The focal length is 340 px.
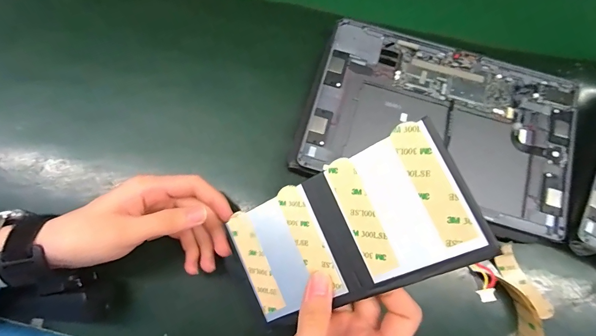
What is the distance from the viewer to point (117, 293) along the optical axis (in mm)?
318

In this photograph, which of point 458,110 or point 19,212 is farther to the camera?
point 458,110

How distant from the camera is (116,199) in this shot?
25.9cm

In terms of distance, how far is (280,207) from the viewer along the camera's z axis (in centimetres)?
25.0

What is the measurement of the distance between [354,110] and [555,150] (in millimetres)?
199

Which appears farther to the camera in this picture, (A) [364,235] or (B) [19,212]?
(B) [19,212]

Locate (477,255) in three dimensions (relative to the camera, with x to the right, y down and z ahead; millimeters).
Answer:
(105, 51, 196)

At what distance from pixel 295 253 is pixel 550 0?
0.430 metres

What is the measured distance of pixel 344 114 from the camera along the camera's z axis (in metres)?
0.333

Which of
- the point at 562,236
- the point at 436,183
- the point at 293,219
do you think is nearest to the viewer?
the point at 436,183

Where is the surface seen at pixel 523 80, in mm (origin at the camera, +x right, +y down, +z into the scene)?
(232, -90, 346)

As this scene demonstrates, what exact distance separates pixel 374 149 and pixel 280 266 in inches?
4.42

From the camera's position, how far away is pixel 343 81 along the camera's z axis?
340 millimetres

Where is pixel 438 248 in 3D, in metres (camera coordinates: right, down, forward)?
(0.086, 0.049, 0.205)

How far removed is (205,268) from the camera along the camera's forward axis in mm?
294

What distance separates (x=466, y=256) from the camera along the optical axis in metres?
0.199

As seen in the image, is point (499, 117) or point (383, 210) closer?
point (383, 210)

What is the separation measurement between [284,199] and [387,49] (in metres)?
0.206

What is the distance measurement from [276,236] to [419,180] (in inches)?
4.36

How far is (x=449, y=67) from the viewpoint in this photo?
0.345 m

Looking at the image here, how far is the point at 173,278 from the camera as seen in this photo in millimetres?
322

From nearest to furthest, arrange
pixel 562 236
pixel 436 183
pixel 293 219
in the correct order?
pixel 436 183 → pixel 293 219 → pixel 562 236

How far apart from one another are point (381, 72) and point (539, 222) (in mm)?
206
